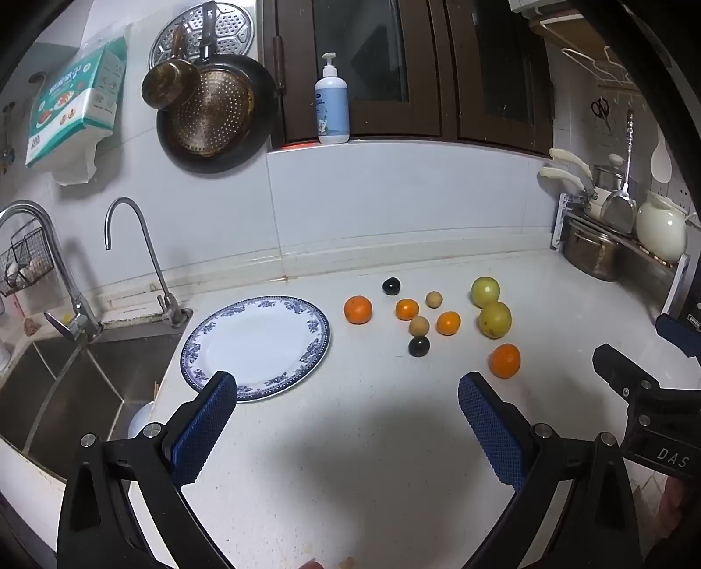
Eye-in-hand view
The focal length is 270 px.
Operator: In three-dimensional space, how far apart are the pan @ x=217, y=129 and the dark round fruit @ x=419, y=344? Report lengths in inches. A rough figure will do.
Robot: 17 inches
